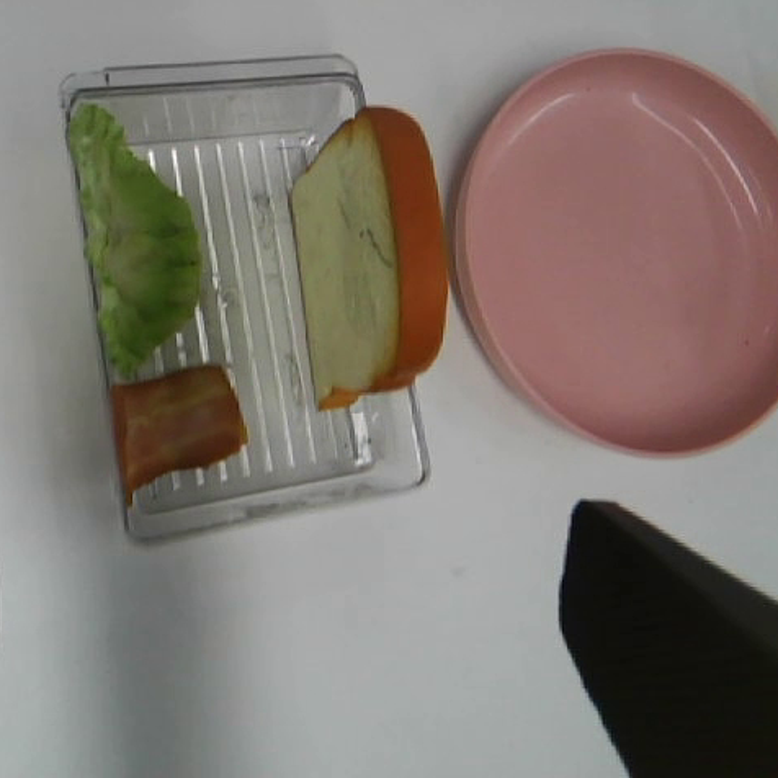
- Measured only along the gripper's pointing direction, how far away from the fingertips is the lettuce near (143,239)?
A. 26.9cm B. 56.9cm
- A.
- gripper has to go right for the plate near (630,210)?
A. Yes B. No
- A.
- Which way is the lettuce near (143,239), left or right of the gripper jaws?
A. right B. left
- B.
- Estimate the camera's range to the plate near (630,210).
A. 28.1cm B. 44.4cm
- B.
